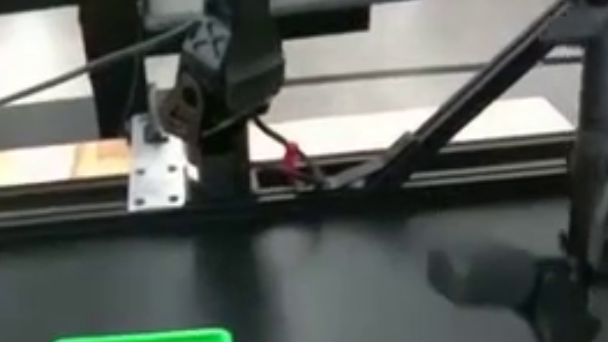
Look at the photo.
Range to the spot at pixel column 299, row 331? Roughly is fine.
21 inches
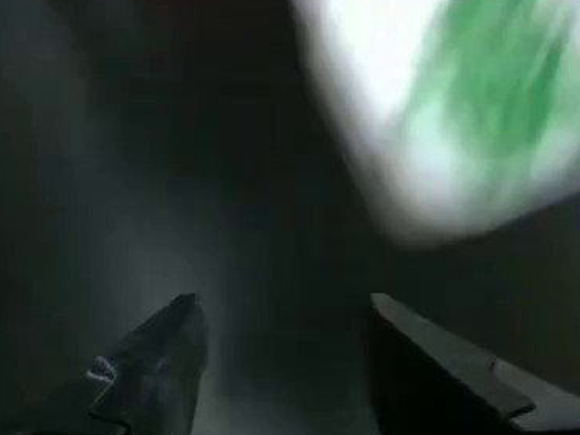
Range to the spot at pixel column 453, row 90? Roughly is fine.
11 inches
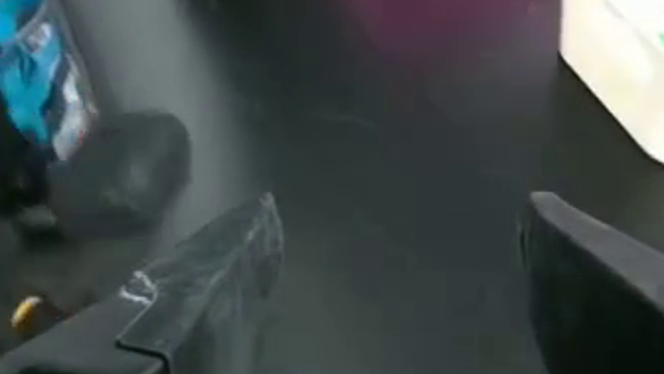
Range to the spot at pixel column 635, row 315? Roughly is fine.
3 inches
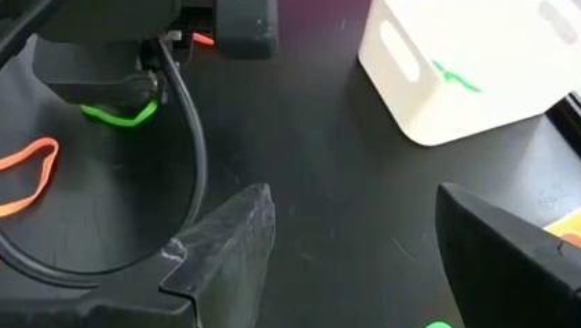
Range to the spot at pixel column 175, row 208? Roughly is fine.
12 inches
